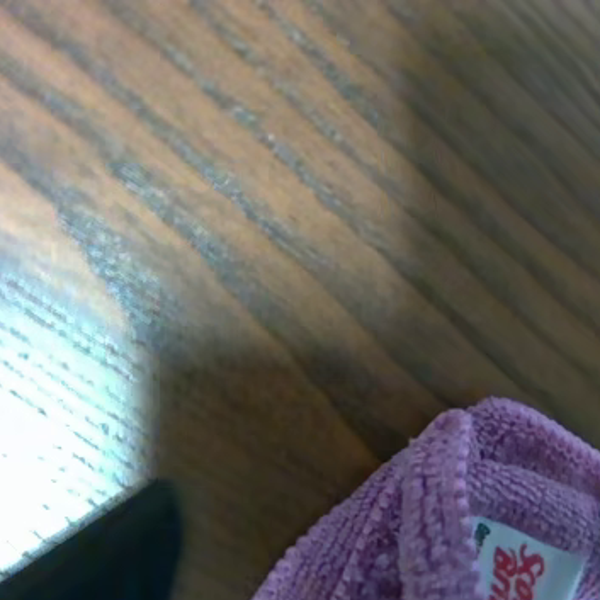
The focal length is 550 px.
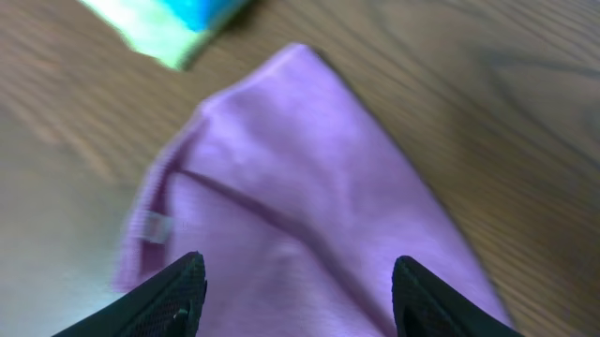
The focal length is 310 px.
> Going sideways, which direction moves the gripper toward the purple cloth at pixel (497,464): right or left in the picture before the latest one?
Right.
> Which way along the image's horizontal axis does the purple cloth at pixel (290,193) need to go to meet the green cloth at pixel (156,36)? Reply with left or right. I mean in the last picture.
Left.
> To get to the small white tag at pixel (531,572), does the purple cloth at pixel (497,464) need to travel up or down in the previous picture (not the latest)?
Down.
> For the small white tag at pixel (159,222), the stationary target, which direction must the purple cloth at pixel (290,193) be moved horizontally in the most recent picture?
Left.
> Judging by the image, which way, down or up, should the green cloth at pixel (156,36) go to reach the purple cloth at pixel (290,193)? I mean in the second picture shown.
Down.
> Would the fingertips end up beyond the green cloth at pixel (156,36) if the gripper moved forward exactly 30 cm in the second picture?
Yes.
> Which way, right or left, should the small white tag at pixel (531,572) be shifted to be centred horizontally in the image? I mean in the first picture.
Left.
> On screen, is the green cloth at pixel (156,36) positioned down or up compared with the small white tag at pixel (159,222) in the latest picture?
Up.
